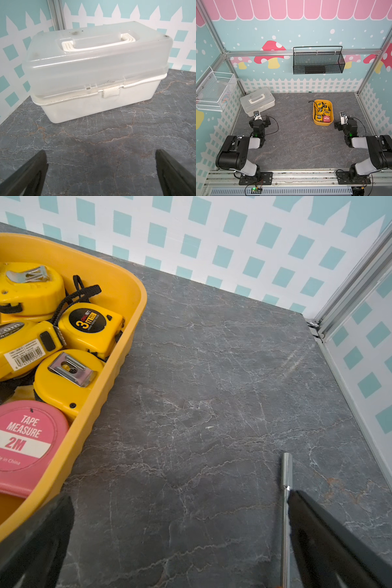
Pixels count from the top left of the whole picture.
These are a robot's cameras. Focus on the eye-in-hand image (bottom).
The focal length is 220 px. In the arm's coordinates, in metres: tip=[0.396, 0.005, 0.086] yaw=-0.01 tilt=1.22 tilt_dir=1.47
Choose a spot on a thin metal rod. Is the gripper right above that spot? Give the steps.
Thin metal rod: pixel (286, 477)
Spot straight below the gripper: (152, 546)
Error right in the image ≈ 0.117 m
Error up in the image ≈ 0.053 m
Image right, in the arm's axes = (cos(yaw), sin(yaw)) = (cos(-0.01), sin(-0.01)) = (1.000, -0.010)
Image up, in the arm's axes = (-sin(yaw), cos(yaw)) = (0.010, 1.000)
Move = error right · image right + error up · image up = 0.117 · (1.000, -0.010) + 0.053 · (0.010, 1.000) = (0.118, 0.052) m
Goal = tip + move = (0.396, 0.005) + (0.118, 0.052) = (0.514, 0.057) m
Length of the move = √(0.118² + 0.052²) = 0.129 m
Lined up (within 0.02 m)? 0.129 ≥ 0.02, so no
